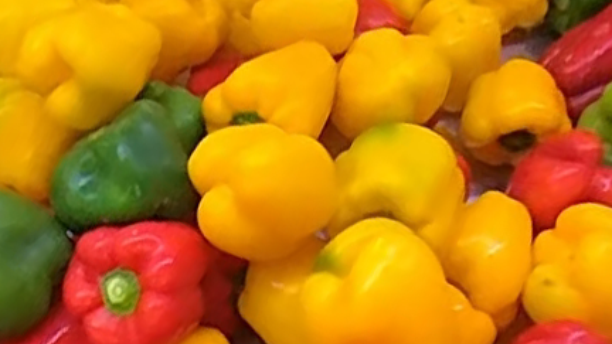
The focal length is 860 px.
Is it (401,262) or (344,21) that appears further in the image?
(344,21)

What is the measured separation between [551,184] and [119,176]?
30.1cm

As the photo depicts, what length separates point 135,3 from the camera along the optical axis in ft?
2.15

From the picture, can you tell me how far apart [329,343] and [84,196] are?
0.17 m

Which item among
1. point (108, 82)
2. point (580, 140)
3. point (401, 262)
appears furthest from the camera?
point (580, 140)

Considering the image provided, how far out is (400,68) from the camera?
1.960 ft

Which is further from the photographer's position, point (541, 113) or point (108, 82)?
point (541, 113)

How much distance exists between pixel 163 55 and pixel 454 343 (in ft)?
1.07

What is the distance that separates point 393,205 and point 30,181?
0.25 m

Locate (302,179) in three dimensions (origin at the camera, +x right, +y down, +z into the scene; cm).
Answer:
(-0.2, 0.4, 51.1)

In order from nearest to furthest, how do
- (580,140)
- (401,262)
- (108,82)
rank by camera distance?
(401,262)
(108,82)
(580,140)

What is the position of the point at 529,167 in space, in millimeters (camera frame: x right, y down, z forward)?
(164, -3, 640)

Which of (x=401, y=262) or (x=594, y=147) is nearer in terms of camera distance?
(x=401, y=262)

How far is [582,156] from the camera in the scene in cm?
62.0

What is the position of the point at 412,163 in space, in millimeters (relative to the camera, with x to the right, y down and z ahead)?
(70, -5, 563)

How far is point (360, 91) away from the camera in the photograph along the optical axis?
59.8 cm

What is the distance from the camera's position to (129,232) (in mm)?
506

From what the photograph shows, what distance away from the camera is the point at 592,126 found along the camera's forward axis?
69.0 cm

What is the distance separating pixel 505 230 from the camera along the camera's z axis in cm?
61.3

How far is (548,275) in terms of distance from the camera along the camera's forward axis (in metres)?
0.57

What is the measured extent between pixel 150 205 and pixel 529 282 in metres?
0.26

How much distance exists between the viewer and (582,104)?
724 millimetres

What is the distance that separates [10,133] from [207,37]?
0.578 feet
